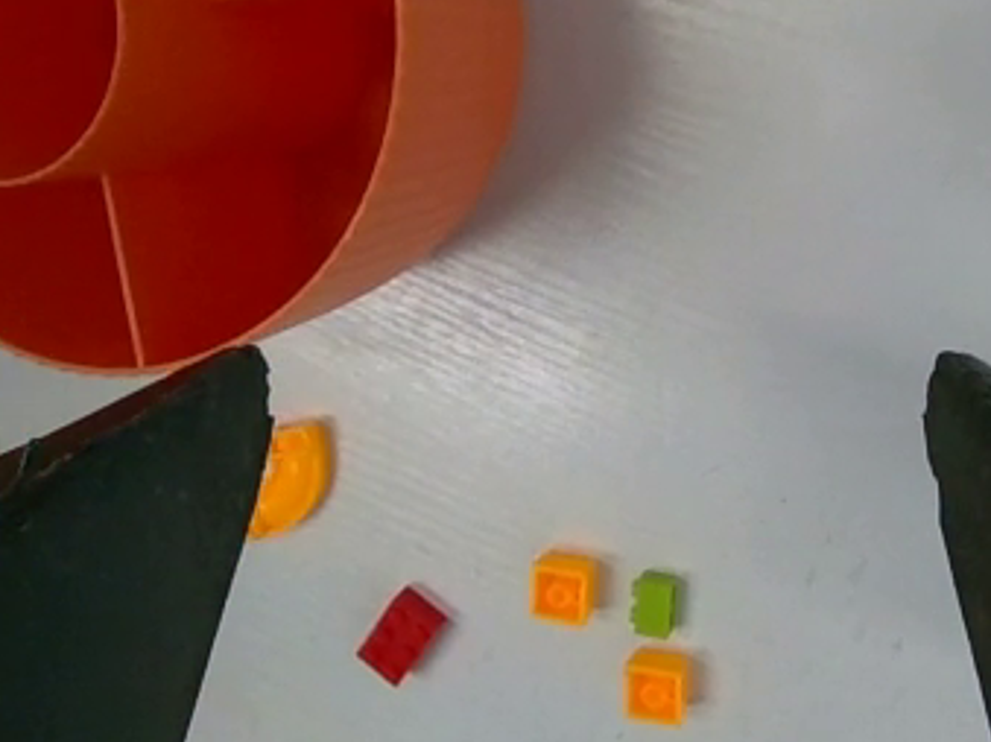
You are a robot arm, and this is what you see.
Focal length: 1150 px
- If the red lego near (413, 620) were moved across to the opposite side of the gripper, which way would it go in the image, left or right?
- right
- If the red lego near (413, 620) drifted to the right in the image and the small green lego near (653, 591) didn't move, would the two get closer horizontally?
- yes
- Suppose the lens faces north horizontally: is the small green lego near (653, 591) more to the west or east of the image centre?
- east
